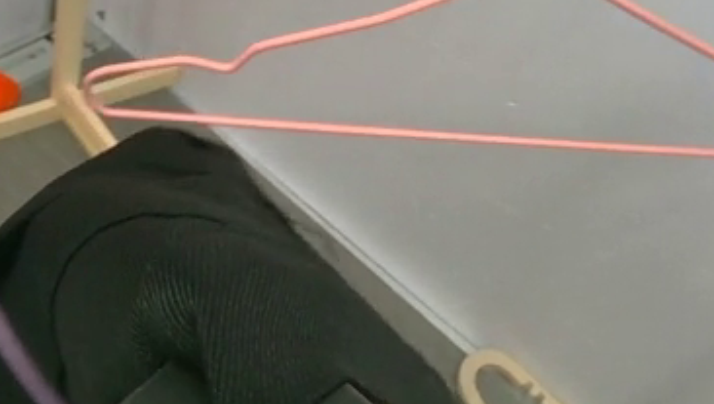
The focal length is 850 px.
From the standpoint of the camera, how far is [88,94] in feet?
2.663

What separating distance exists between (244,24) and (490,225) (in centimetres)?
30.1

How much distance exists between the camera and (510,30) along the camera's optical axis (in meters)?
0.659

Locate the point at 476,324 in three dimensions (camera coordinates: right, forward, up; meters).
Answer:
(0.111, 0.821, -0.117)

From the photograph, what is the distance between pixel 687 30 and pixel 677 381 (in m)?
0.299

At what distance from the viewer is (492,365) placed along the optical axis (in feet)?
2.650

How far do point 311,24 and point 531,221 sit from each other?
0.260 meters

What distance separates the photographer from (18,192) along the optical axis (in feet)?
2.467

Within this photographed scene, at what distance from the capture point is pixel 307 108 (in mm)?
815

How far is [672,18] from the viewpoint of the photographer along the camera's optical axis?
1.934 ft

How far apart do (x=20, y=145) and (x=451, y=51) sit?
16.33 inches

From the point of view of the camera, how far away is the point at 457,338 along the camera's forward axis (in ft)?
2.688

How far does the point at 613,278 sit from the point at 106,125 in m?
0.489

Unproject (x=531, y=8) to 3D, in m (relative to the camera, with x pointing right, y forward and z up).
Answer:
(0.126, 0.642, 0.143)

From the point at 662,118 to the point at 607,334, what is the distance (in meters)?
0.207

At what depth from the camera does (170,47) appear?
89.3cm

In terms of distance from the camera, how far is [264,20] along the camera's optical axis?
0.797 meters

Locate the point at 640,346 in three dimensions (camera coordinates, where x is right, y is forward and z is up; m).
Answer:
(0.232, 0.726, -0.120)
